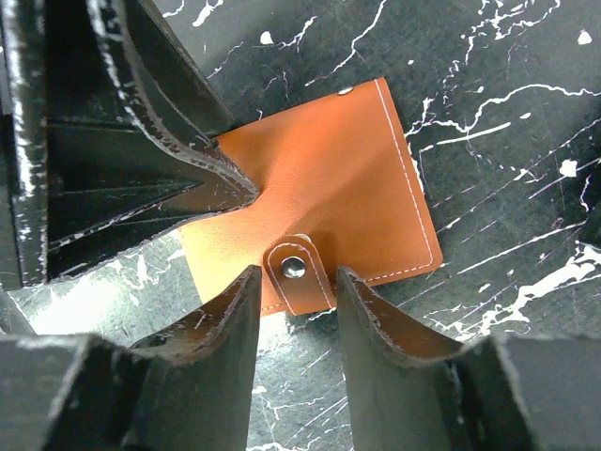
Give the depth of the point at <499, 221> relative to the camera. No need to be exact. Approx. 15 centimeters.
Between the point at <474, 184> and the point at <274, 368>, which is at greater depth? The point at <274, 368>.
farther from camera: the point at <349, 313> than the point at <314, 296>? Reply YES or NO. NO.
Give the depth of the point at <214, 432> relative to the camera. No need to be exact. Approx. 7 centimeters.
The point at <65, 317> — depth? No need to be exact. Approx. 20 centimeters.
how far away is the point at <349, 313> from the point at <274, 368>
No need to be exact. Approx. 8 centimeters.
